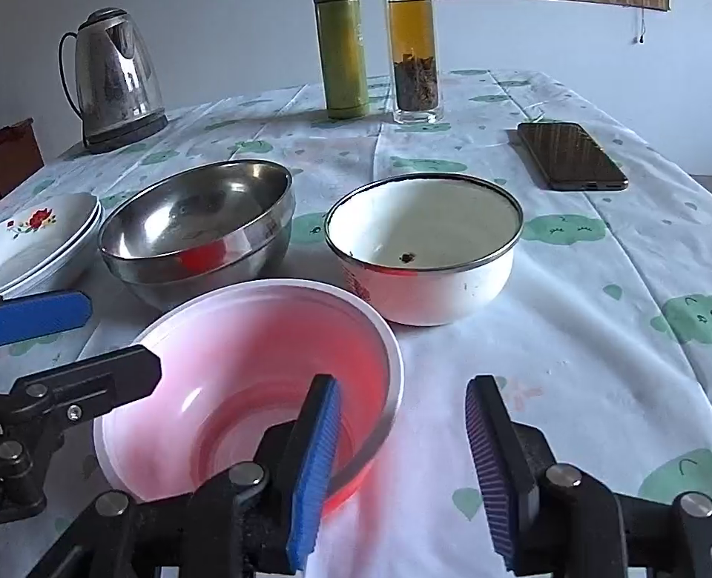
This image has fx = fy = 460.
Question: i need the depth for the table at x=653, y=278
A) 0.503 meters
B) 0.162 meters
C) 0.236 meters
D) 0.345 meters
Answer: C

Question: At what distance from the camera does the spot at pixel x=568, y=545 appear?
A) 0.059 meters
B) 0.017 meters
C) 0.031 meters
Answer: A

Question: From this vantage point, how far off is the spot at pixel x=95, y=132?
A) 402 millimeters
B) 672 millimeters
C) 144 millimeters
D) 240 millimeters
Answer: B

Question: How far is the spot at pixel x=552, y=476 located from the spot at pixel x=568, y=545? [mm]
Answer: 16 millimeters

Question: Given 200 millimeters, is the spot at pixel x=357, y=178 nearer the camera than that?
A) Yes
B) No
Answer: B

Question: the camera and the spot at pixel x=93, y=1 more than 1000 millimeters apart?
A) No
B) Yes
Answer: B

